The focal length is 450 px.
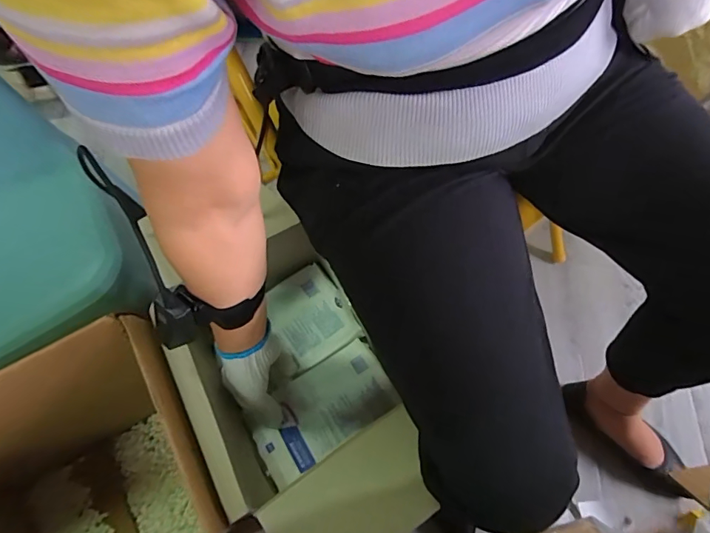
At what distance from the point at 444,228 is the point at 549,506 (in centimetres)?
24.1

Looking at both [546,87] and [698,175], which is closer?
[546,87]

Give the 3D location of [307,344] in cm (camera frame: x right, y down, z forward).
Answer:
(-6.7, 11.3, 66.8)

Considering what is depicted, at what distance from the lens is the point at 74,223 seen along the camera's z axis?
679 mm

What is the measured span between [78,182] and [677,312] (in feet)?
2.772

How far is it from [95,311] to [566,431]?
1.920ft

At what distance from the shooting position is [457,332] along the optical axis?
1.300 ft

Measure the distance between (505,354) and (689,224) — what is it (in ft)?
0.911

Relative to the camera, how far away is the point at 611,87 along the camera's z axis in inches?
17.17

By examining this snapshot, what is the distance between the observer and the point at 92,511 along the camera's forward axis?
0.777 metres

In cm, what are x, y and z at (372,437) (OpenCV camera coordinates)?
(2.0, 17.8, 47.6)

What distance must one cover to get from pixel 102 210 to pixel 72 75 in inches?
20.52

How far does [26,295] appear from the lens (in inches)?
24.91

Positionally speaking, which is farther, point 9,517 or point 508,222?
point 9,517

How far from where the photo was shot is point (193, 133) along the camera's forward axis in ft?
0.877

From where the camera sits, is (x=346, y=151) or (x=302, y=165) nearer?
(x=346, y=151)

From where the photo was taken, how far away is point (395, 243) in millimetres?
404

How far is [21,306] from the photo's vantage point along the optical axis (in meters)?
0.623

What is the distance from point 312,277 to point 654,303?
17.88 inches

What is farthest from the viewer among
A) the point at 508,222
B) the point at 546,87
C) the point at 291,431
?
the point at 291,431

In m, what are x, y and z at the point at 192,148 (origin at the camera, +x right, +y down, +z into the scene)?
(-0.095, -0.070, 0.276)

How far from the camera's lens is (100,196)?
0.696 m

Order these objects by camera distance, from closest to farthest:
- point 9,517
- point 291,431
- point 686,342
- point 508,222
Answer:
point 508,222 < point 686,342 < point 291,431 < point 9,517
